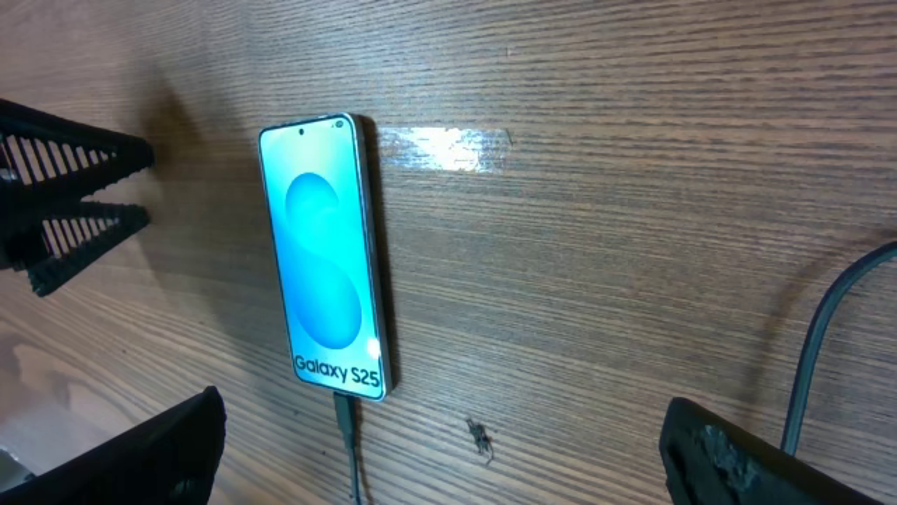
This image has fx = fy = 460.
With the gripper as reference, the phone at pixel <313, 147> sits to the left.
Looking through the camera, the phone at pixel <313, 147> is about 22.3 cm away.
In the gripper frame, the vertical correction needed to align with the phone at pixel <313, 147> is 2.4 cm up.
